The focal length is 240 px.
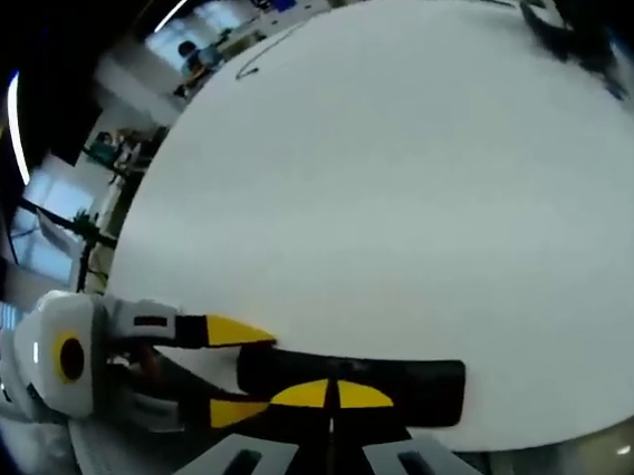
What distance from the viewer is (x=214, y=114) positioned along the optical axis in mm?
468

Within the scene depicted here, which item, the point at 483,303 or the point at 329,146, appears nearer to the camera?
the point at 483,303

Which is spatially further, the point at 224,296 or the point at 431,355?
the point at 224,296

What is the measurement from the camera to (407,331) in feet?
0.406

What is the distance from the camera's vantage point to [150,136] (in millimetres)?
2514

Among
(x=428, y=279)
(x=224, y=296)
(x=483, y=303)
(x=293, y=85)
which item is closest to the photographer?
(x=483, y=303)

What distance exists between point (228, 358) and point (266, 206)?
0.478 ft

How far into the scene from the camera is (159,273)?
0.304 m

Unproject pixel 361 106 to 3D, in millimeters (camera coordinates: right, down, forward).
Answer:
(45, -144, 225)

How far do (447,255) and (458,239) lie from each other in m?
0.014

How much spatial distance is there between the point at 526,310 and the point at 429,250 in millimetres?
75

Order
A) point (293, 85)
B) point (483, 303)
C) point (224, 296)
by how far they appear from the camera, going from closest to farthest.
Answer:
point (483, 303) → point (224, 296) → point (293, 85)

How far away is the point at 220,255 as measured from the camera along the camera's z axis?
0.233 meters

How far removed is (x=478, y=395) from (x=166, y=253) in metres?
0.396

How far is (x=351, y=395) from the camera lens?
0.076 meters

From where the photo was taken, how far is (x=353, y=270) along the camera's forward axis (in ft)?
0.515

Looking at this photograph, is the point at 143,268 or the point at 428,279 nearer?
the point at 428,279

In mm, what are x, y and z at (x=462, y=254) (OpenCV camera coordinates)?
(89, 8, 125)

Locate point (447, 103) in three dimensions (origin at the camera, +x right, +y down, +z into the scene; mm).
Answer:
(121, -135, 176)

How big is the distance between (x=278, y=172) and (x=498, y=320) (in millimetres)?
231

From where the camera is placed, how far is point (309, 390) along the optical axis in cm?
8.0

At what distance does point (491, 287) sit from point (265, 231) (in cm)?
18.5

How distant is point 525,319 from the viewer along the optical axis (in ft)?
0.296
